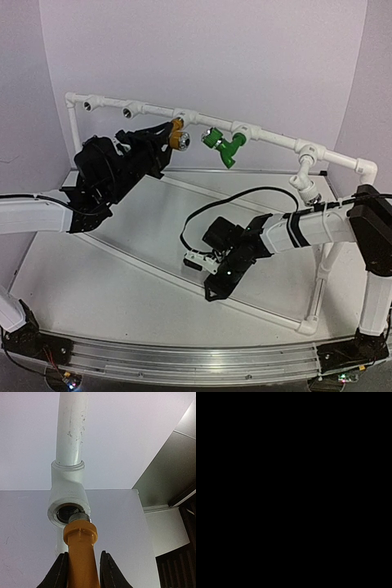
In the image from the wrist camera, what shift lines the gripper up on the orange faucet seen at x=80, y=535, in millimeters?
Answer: left by 4 mm, then up by 12 mm
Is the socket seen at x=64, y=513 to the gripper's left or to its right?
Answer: left
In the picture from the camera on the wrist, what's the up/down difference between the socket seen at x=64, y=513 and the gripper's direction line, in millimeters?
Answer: up by 15 mm
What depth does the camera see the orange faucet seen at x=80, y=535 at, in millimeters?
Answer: 100 mm
